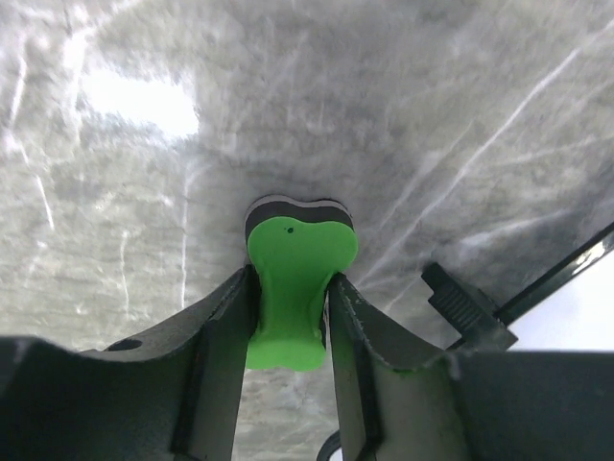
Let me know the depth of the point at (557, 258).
16.0 centimetres, roughly.
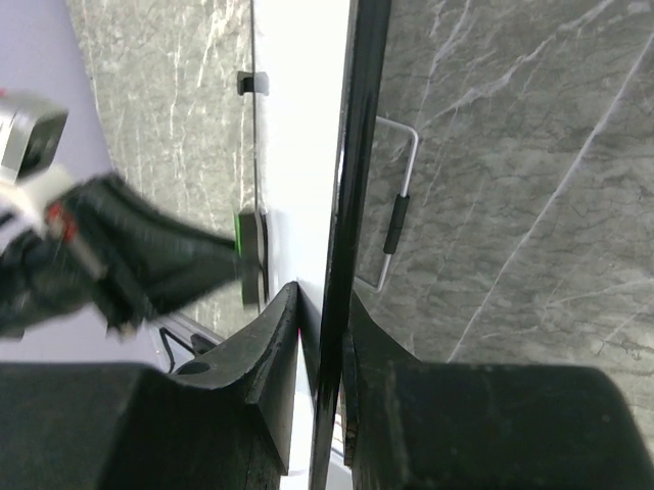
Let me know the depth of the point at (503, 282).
28.5 centimetres, roughly.
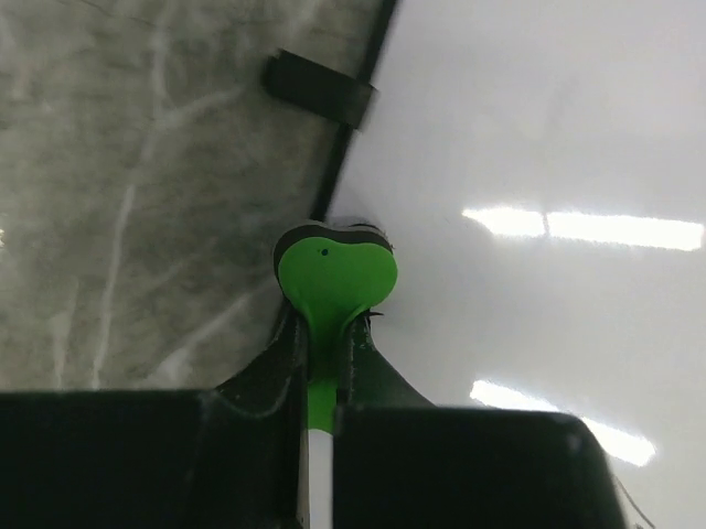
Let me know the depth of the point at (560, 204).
14.8 centimetres, roughly.
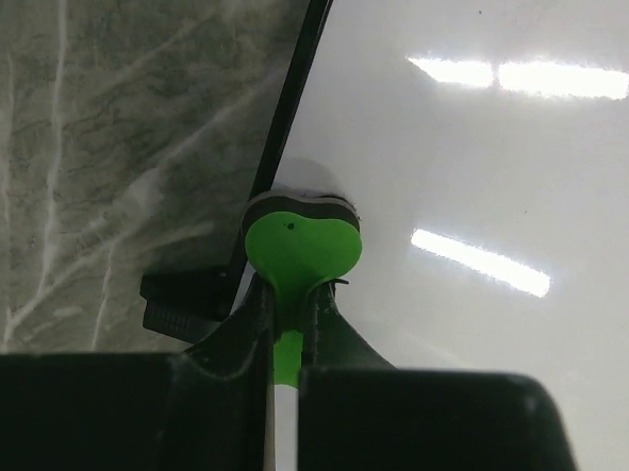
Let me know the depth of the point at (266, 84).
14.4 centimetres, roughly.
